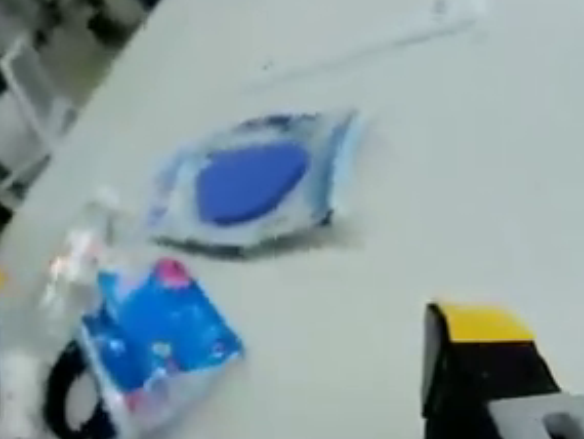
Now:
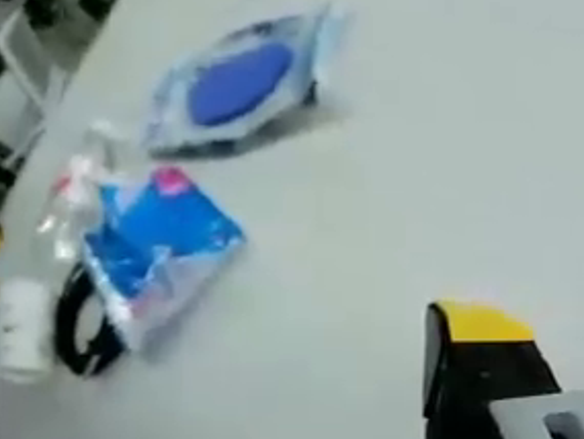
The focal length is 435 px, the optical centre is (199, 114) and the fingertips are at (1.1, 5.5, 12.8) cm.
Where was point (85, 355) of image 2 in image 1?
[77, 434]
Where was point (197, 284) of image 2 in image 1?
[194, 396]
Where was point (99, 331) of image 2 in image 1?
[92, 414]
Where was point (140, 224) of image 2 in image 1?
[139, 316]
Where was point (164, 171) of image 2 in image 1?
[167, 262]
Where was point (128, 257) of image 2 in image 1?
[125, 347]
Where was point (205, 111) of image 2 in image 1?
[214, 208]
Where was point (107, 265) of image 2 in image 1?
[102, 351]
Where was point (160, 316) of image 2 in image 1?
[156, 419]
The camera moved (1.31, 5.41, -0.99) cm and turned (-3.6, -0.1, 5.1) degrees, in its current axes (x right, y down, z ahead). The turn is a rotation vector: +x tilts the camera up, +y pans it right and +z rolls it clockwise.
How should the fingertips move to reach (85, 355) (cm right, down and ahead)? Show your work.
Same point in image 1: (77, 434)
Lens distortion: too large to triangulate
Estimated depth ≈ 28.5 cm
Right of the camera ≈ -8.7 cm
Down from the camera ≈ 18.3 cm
From the fingertips = (right, down, depth) - fingertips = (-8.7, 18.3, 28.5) - (1.1, 5.5, 12.8) = (-9.8, 12.8, 15.7) cm
Between the fingers? no
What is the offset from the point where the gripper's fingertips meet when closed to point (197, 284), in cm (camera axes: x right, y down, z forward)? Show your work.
Same point in image 1: (194, 396)
Lens distortion: too large to triangulate
Estimated depth ≈ 25.5 cm
Right of the camera ≈ -0.1 cm
Down from the camera ≈ 10.5 cm
From the fingertips = (right, down, depth) - fingertips = (-0.1, 10.5, 25.5) - (1.1, 5.5, 12.8) = (-1.2, 5.0, 12.7) cm
Between the fingers? no
